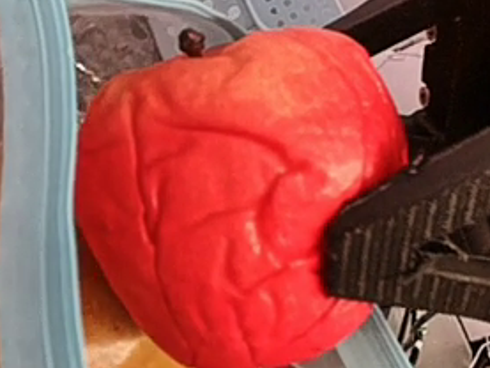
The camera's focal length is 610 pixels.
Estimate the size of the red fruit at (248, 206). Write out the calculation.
Real size ≈ 5.6 cm
Opposite edges: (95, 255), (406, 157)
Size in the image = √((406 - 95)² + (255 - 157)²) = 326 px
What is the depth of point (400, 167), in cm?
10.1
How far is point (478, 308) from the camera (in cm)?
10.3
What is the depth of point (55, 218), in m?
0.076
